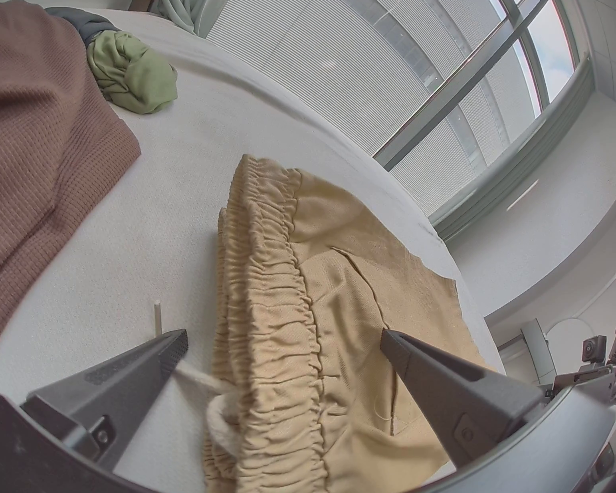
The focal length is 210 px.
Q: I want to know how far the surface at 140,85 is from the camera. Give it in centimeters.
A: 11.0
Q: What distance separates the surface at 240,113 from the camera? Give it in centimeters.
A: 25.2
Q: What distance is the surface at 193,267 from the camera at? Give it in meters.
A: 0.099
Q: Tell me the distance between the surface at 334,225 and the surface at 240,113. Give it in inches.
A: 9.5
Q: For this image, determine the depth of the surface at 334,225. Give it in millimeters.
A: 136
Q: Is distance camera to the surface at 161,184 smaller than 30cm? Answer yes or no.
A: yes
